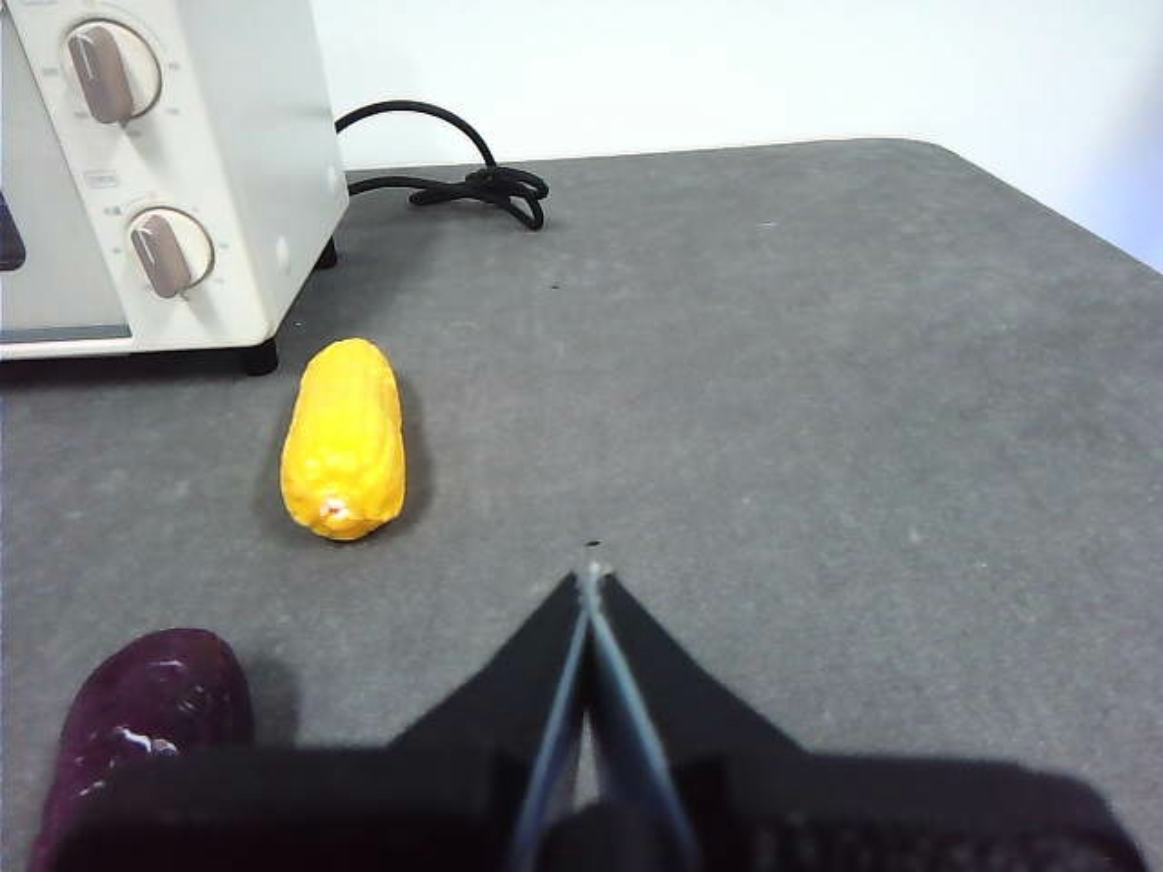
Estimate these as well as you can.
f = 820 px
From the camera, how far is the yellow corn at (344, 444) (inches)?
approx. 12.0 inches
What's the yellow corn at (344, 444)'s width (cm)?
approx. 4.5 centimeters
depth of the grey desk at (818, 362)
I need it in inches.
approx. 16.9 inches
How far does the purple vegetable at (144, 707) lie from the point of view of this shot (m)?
approx. 0.204 meters
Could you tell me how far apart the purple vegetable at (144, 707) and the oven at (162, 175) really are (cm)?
approx. 23.9 centimeters
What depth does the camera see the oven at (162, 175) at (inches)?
approx. 13.7 inches
